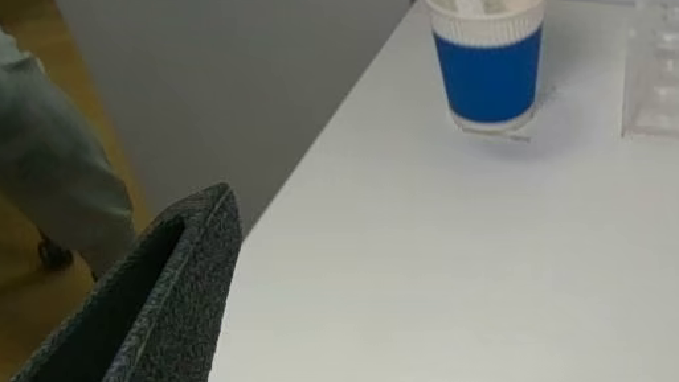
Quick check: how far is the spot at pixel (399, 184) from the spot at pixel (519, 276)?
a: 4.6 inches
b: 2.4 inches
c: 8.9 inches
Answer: a
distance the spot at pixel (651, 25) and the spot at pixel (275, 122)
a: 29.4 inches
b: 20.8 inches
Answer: b
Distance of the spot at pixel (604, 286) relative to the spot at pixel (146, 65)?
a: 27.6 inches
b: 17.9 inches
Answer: a
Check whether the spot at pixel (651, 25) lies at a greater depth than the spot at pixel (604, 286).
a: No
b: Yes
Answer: b
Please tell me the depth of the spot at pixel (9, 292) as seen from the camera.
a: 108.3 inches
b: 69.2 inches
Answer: b
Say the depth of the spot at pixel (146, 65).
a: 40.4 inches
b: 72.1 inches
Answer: a
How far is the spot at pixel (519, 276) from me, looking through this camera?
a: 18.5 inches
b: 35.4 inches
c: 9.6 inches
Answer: a
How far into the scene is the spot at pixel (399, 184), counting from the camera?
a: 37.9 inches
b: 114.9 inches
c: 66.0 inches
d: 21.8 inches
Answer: d
